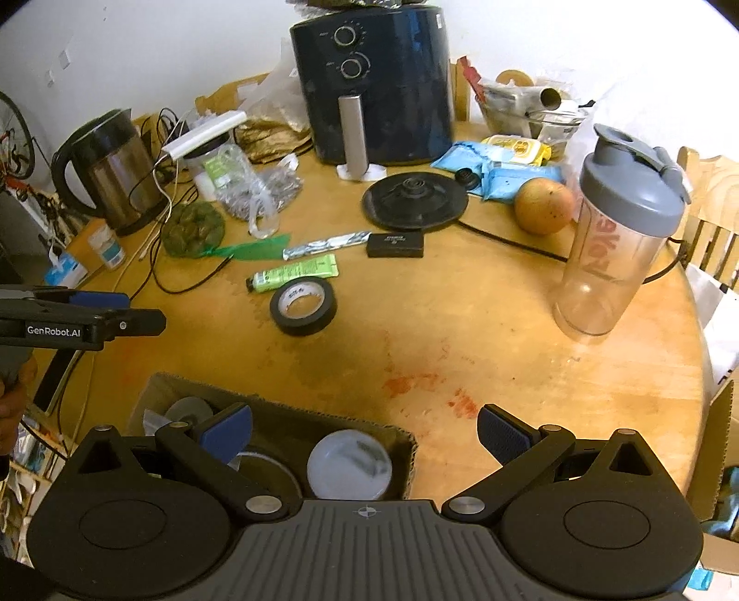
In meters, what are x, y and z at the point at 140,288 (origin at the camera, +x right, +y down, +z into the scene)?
(-0.355, -0.051, 0.459)

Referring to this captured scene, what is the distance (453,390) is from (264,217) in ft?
1.23

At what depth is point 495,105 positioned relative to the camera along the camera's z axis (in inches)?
18.15

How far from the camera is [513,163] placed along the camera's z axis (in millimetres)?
447

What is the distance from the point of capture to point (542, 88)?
340 millimetres

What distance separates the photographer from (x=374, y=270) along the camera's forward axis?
0.40m

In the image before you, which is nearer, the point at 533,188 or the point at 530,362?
the point at 530,362

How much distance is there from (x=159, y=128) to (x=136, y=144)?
0.50 metres

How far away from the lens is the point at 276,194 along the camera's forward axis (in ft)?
1.71

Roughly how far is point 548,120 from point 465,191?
0.20 m

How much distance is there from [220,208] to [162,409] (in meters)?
0.42

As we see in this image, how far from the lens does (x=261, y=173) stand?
20.60 inches

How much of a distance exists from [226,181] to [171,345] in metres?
0.33

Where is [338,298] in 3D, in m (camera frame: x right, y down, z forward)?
(-0.030, -0.024, 0.382)

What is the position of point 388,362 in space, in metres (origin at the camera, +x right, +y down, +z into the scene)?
(0.021, 0.039, 0.325)

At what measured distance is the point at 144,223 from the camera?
59.3 centimetres

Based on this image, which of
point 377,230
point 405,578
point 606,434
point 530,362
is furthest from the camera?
point 377,230

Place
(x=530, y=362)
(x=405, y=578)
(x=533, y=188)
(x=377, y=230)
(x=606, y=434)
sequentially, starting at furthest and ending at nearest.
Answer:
(x=377, y=230) > (x=533, y=188) > (x=530, y=362) > (x=606, y=434) > (x=405, y=578)

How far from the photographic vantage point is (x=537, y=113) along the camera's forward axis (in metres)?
0.42

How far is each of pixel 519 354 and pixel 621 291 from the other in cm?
11.6

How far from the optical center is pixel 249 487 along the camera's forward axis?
0.203ft

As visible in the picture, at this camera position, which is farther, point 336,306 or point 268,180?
point 268,180

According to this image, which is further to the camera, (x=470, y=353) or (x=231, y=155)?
(x=231, y=155)
